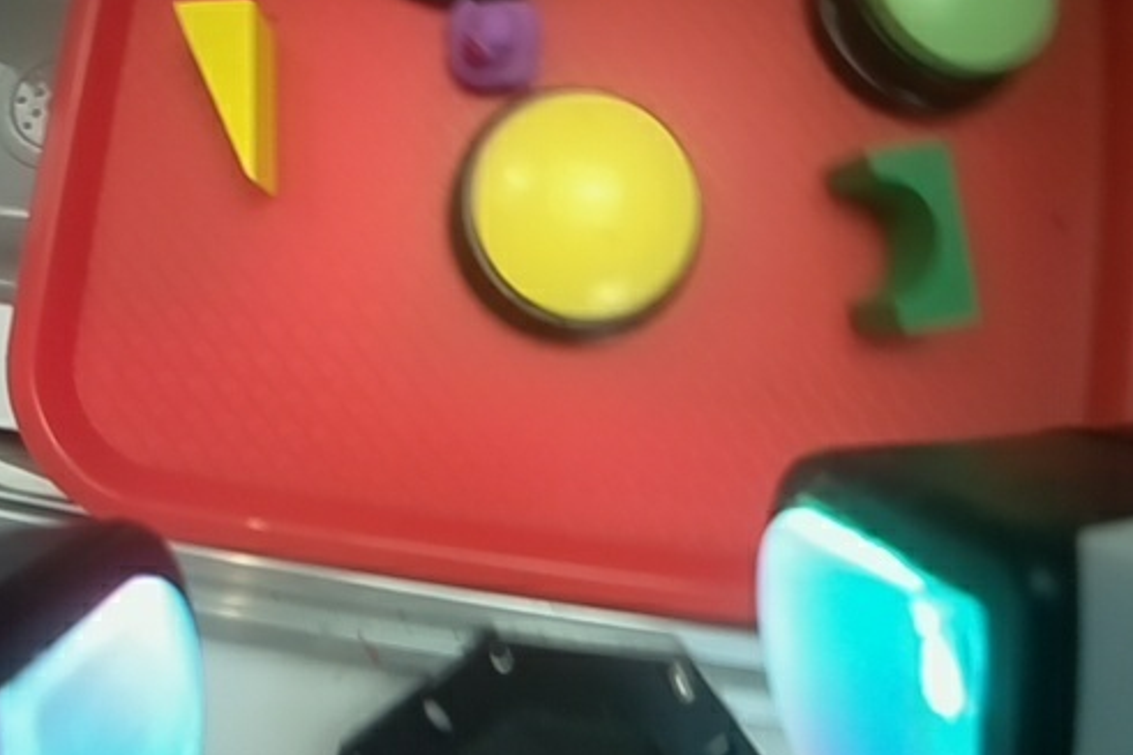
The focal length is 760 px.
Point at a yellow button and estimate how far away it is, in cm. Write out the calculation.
Pixel: (580, 204)
Edges: (501, 122), (667, 289)
Span in pixels = sqrt((667 - 501)^2 + (289 - 122)^2) = 235 px
Actual span ≈ 7.6 cm
Distance from the camera = focal length * actual span / span in pixels = 760 * 7.6 / 235 = 24.6 cm
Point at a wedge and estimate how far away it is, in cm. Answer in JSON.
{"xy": [238, 81], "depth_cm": 24.1}
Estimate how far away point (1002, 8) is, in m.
0.251
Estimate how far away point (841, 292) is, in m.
0.273
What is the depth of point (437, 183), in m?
0.271
